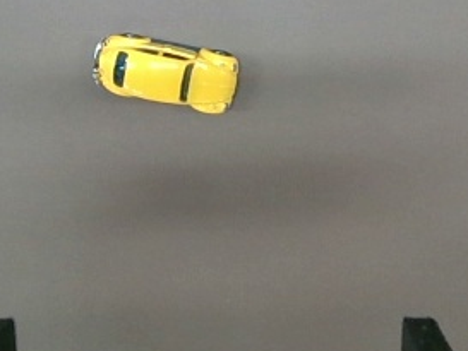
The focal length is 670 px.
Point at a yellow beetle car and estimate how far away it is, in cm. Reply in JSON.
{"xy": [146, 67], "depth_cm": 48.8}
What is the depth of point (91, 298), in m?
0.563
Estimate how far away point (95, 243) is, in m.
0.554
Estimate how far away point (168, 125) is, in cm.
53.6
